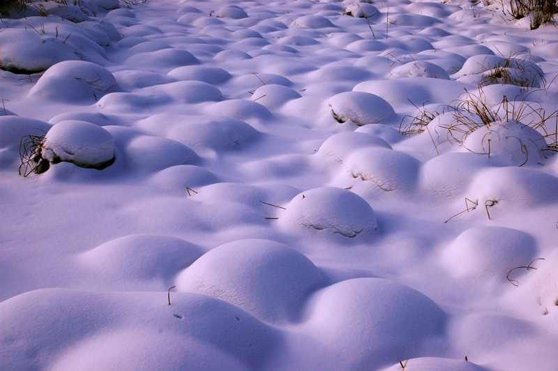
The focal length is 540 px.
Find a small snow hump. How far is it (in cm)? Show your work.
Pixel: (331, 213)
Edge pixels: (287, 208), (375, 217)
Size in the image = sqrt((375 - 287)**2 + (217 - 208)**2) = 88 px
Physical size ~ 37.4 cm
Distance from the camera = focal length * physical size / size in the image = 540 * 37.4 / 88 = 229.5 cm
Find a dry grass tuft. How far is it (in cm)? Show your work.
Pixel: (33, 153)
Edge pixels: (31, 173), (34, 129)
Size in the image = sqrt((34 - 31)**2 + (173 - 129)**2) = 44 px
Physical size ~ 20.8 cm
Distance from the camera = focal length * physical size / size in the image = 540 * 20.8 / 44 = 255.3 cm
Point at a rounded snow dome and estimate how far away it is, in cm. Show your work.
Pixel: (254, 278)
Edge pixels: (179, 274), (321, 284)
Size in the image = sqrt((321 - 179)**2 + (284 - 274)**2) = 142 px
Physical size ~ 49.9 cm
Distance from the camera = focal length * physical size / size in the image = 540 * 49.9 / 142 = 189.8 cm
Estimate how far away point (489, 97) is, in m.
3.290
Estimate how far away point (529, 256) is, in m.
2.052
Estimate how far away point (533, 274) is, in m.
1.979
